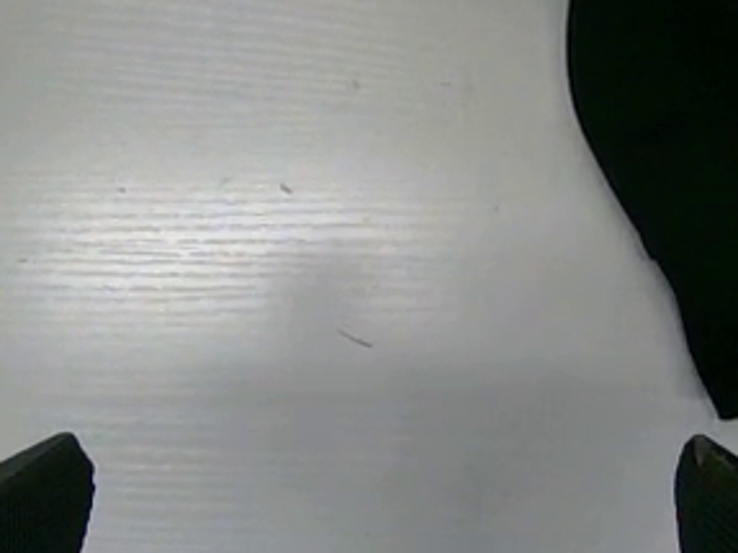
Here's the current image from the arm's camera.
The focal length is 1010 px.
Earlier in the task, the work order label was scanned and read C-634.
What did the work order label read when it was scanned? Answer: It read C-634.
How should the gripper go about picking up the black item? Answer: Close gently on one of its edges and lift slowly, in case it is soft or folds.
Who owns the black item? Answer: The photo doesn't show who owns it, so I can't tell.
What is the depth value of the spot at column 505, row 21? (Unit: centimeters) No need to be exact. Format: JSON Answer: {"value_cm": 36}
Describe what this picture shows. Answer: A pale, slightly shiny surface with fine grain lines and a few dark specks is seen from above, with a black item at the upper right and dark gripper tips in the two lower corners.
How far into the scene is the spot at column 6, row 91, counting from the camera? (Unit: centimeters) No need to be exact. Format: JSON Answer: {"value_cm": 35}
